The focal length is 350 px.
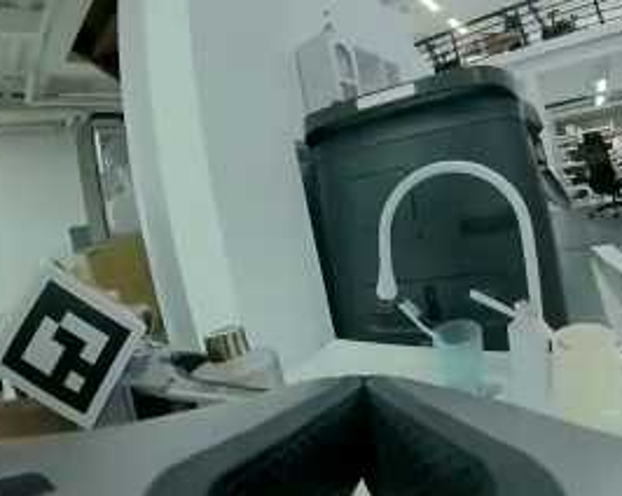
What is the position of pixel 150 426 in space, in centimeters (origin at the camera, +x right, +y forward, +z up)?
(-3.8, 7.8, -4.2)

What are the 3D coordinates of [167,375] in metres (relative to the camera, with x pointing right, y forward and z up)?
(-0.088, 0.208, -0.077)

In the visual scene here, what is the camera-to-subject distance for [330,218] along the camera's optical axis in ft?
2.812

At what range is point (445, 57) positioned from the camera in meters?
4.978

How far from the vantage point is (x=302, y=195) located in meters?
0.810

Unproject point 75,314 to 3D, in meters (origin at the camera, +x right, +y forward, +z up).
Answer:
(-0.124, 0.174, -0.037)

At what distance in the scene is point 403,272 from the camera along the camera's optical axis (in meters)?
0.769

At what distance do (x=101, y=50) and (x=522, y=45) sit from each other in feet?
18.671

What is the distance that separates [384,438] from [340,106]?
2.351 feet

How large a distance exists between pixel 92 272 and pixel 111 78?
2282 millimetres

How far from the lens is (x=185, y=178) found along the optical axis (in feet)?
2.337

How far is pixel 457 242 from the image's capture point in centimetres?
69.7

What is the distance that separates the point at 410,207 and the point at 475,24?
582.9 cm

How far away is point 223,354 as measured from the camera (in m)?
0.249

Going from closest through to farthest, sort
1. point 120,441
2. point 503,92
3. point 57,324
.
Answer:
point 120,441, point 57,324, point 503,92

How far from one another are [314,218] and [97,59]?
9.455ft

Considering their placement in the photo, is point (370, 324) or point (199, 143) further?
point (370, 324)

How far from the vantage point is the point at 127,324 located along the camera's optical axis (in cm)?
18.5

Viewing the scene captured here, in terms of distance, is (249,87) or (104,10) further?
(104,10)

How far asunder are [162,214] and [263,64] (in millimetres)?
975

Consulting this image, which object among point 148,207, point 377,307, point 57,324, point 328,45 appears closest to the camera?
point 57,324

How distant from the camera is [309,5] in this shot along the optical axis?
7.323ft

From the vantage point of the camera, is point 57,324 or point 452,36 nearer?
point 57,324
